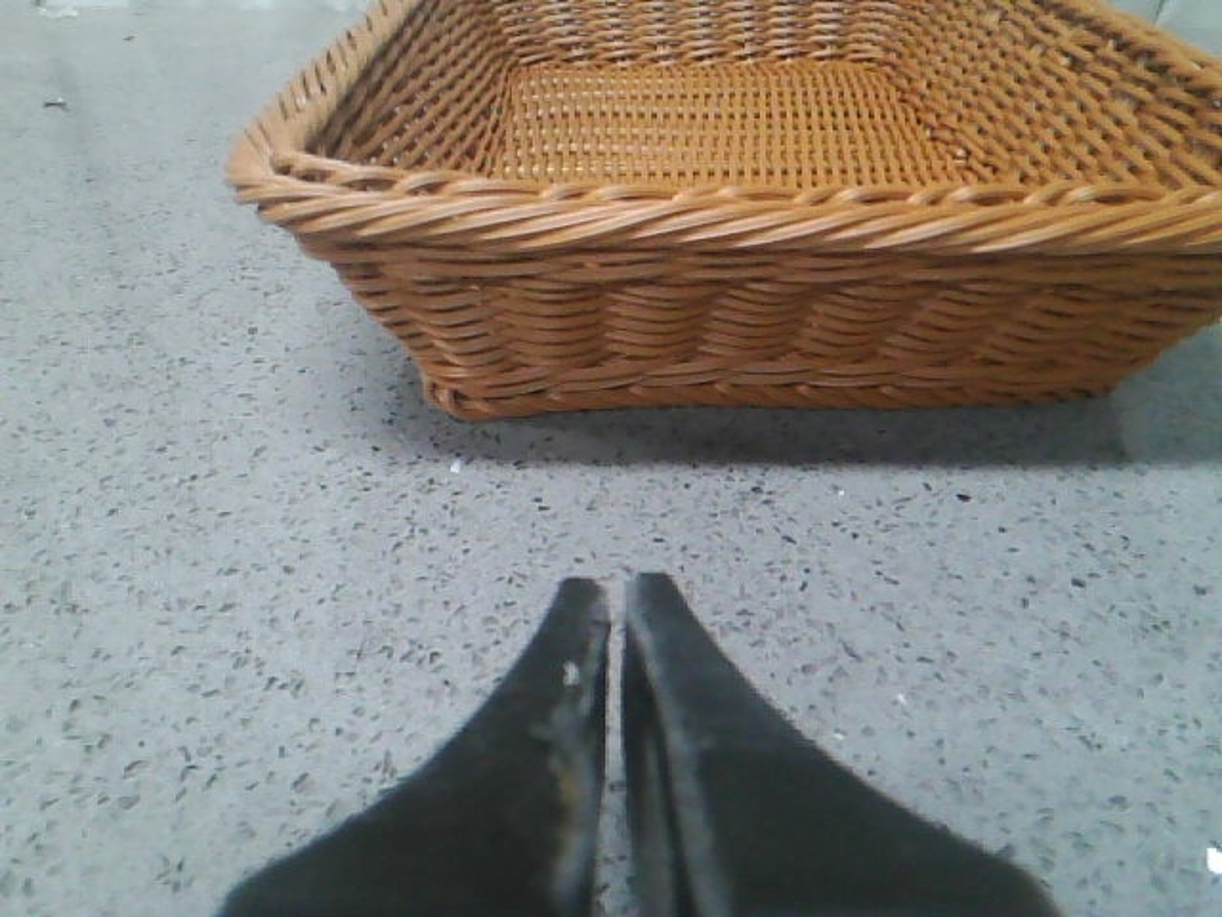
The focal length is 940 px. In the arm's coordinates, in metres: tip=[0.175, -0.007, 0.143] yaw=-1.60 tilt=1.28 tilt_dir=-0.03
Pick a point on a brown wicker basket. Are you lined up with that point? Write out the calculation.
Brown wicker basket: pixel (596, 201)
Spot straight below the gripper: (596, 864)
Gap right in the picture ≈ -0.004 m
Gap up in the picture ≈ 0.090 m
Picture right, in the arm's axes = (cos(yaw), sin(yaw)) = (cos(-1.60), sin(-1.60)) = (-0.029, -1.000)
Picture up, in the arm's axes = (-sin(yaw), cos(yaw)) = (1.000, -0.029)
Move = gap right × picture right + gap up × picture up = -0.004 × (-0.029, -1.000) + 0.090 × (1.000, -0.029) = (0.090, 0.001) m
New position = tip + move = (0.175, -0.007) + (0.090, 0.001) = (0.265, -0.006) m
Length of the move = √(0.090² + 0.001²) = 0.090 m
Lined up (within 0.02 m)? 0.090 ≥ 0.02, so no
